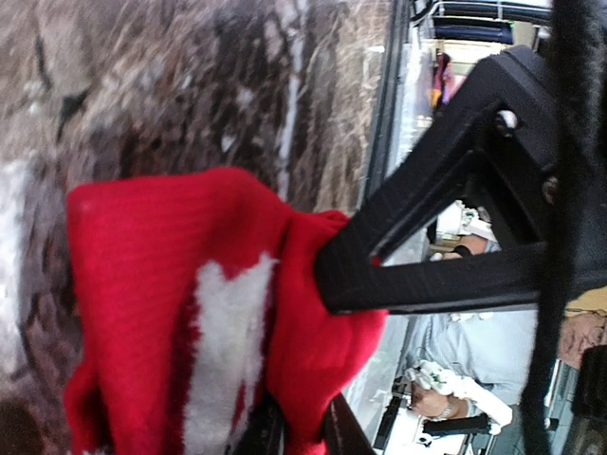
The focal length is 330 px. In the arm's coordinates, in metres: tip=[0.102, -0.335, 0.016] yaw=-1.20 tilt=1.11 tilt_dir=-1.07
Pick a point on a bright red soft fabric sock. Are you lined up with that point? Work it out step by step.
Bright red soft fabric sock: pixel (199, 299)
Spot straight below the gripper: (271, 387)
Offset right in the image ≈ -0.027 m
Offset up in the image ≈ 0.048 m
Image right, in the arm's axes = (cos(yaw), sin(yaw)) = (cos(-1.20), sin(-1.20)) = (0.362, -0.932)
Image up, in the arm's axes = (-sin(yaw), cos(yaw)) = (0.932, 0.362)
Move = offset right · image right + offset up · image up = -0.027 · (0.362, -0.932) + 0.048 · (0.932, 0.362) = (0.035, 0.043) m
New position = tip + move = (0.102, -0.335) + (0.035, 0.043) = (0.137, -0.292) m
Length of the move = √(0.035² + 0.043²) = 0.055 m
Lined up (within 0.02 m)? 0.055 ≥ 0.02, so no
